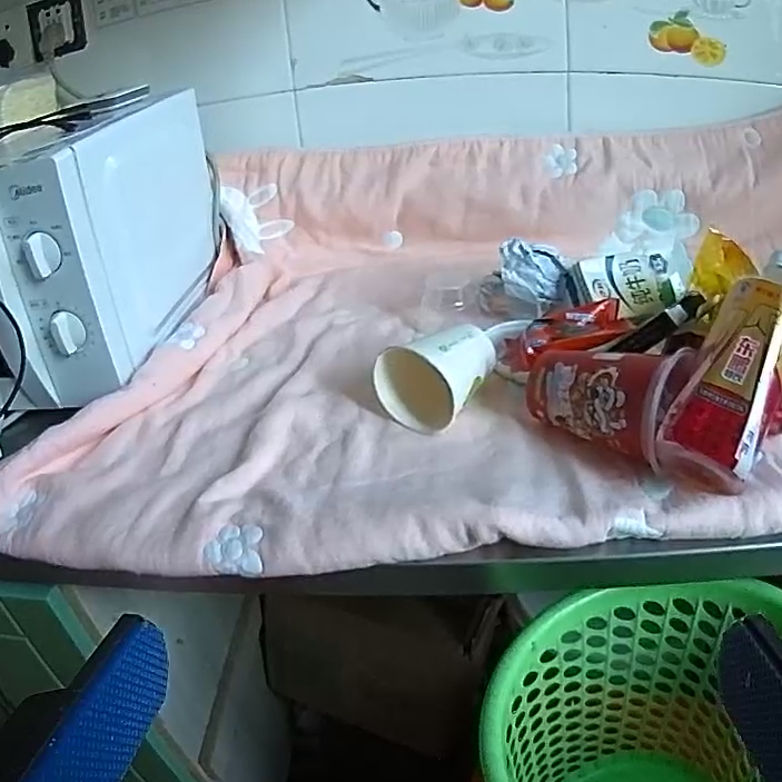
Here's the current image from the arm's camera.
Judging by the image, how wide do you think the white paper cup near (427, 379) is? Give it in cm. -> 6.7 cm
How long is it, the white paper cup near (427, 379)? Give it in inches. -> 3.7 in
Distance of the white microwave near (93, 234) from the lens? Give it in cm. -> 50.3 cm
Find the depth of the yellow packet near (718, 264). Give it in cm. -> 52.7 cm
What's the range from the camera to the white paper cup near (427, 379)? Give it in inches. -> 20.8 in
